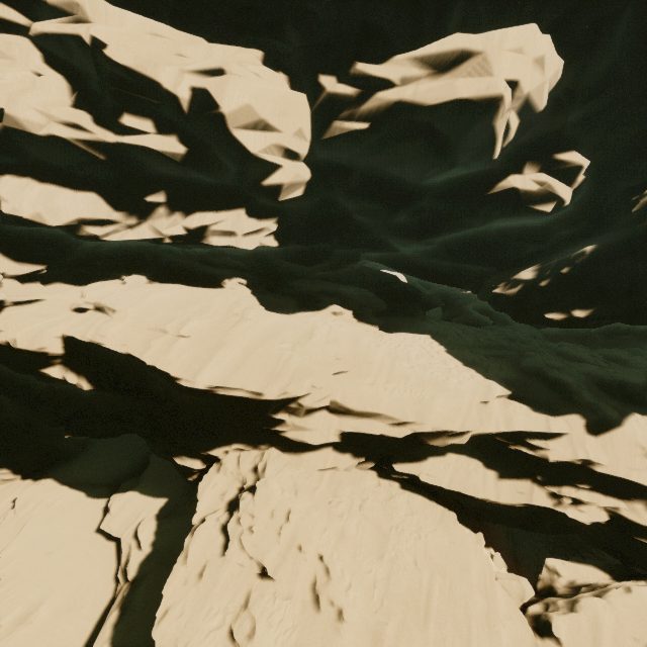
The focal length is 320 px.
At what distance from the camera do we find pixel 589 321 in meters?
11.9

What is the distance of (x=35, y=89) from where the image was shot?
909 centimetres

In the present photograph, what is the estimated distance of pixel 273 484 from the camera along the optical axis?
1033cm

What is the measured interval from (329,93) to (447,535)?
15.3 meters

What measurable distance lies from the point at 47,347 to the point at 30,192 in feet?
15.6

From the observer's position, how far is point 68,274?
41.4ft

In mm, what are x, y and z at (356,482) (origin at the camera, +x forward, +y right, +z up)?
(11766, 1195, -5791)

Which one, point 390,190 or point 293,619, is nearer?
point 293,619

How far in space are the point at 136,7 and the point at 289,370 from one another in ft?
41.6

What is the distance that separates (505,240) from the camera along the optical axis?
1563 cm

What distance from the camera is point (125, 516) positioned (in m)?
14.2

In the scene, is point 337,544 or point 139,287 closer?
point 337,544

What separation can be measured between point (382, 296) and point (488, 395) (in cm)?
940

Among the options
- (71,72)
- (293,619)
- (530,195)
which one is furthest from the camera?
(530,195)

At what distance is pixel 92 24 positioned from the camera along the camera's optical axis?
8883 mm

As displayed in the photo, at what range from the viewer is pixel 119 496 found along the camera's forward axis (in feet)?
49.9

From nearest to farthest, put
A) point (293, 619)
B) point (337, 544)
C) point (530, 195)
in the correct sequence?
point (293, 619) < point (337, 544) < point (530, 195)

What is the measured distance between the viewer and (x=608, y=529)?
38.5ft

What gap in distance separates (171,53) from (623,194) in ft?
57.5

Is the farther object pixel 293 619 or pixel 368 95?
pixel 368 95

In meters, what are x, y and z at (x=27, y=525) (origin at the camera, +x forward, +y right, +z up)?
(14.25, -13.03, -8.88)

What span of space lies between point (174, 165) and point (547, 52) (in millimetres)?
11506

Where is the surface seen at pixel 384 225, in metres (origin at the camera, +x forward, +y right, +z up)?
(15.66, 2.96, 4.72)
